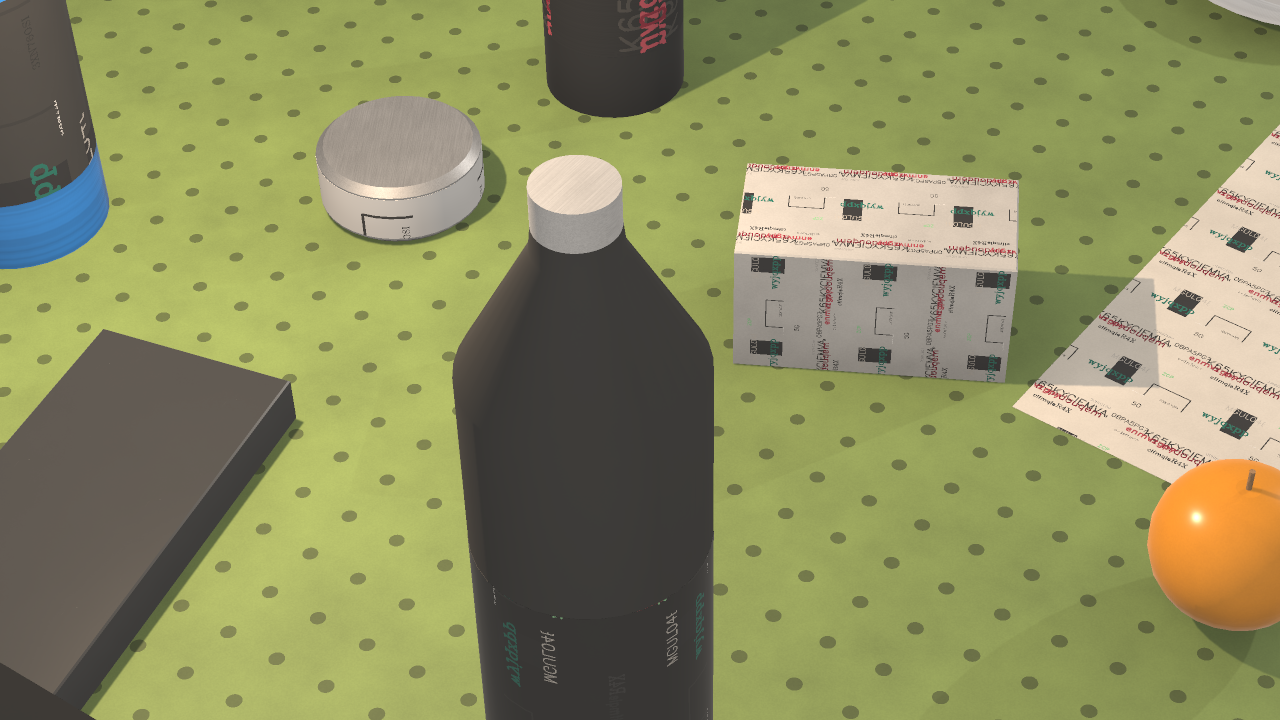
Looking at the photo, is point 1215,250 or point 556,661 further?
point 1215,250

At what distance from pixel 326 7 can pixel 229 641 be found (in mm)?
477

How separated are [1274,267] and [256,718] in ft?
1.807

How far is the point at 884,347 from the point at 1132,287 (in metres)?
0.143

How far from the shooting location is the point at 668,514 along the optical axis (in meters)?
0.795

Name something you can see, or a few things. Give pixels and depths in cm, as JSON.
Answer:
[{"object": "can", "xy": [400, 168], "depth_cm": 119.6}]

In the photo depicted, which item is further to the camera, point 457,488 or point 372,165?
point 372,165

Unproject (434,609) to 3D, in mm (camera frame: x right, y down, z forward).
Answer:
(-89, 108, 1026)

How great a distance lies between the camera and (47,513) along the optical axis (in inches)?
40.86

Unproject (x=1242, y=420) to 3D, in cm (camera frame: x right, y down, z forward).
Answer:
(28.0, 2.8, 110.2)

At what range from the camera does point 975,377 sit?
1.123m

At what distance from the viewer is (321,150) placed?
121.0 centimetres

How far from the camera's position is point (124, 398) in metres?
1.091

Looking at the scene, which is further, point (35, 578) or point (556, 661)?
point (35, 578)

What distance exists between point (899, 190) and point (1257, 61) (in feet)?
0.990

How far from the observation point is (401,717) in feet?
3.223

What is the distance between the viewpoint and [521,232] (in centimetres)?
121.2

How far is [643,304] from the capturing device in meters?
0.761
